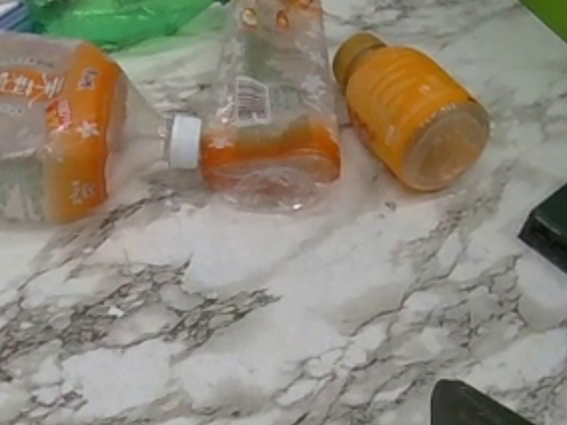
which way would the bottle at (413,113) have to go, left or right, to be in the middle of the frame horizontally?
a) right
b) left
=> b
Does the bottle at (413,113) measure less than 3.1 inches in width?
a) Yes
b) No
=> a
